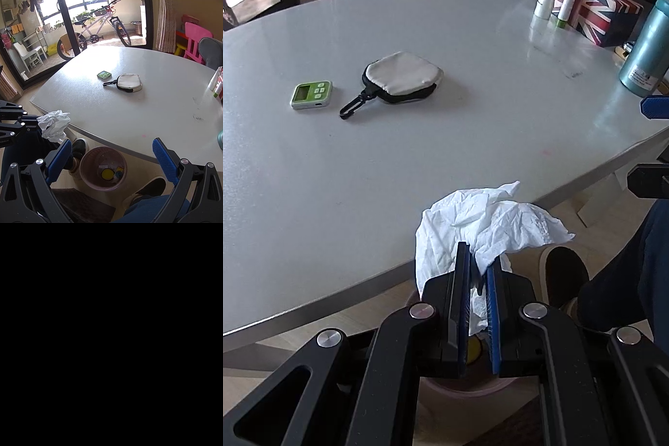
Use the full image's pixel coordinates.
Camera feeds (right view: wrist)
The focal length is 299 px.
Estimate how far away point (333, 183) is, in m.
0.238
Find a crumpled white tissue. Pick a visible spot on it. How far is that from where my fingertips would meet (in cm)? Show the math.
Where the fingertips would meet: at (477, 258), depth: about 13.1 cm
Crumpled white tissue: at (488, 222), depth: about 11.6 cm
Ahead = object depth - fingertip depth = 11.6 - 13.1 = -1.5 cm
Right of the fingertips: about 0.4 cm
Down from the fingertips: about -1.8 cm
Straight-line distance = sqrt(ahead^2 + right^2 + down^2) = sqrt((-1.5)^2 + 0.4^2 + (-1.8)^2) = 2.4 cm
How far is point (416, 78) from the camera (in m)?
0.308
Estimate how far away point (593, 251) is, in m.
0.761
